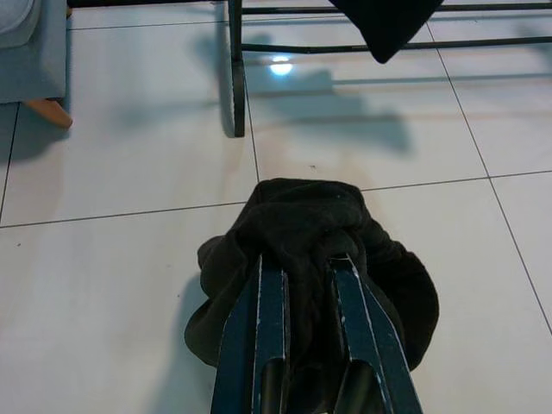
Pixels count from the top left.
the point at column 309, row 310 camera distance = 8 centimeters
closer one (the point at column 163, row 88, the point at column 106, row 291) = the point at column 106, row 291
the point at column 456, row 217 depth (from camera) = 85 centimeters
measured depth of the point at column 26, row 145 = 84 centimeters
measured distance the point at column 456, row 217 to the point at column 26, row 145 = 106 centimeters
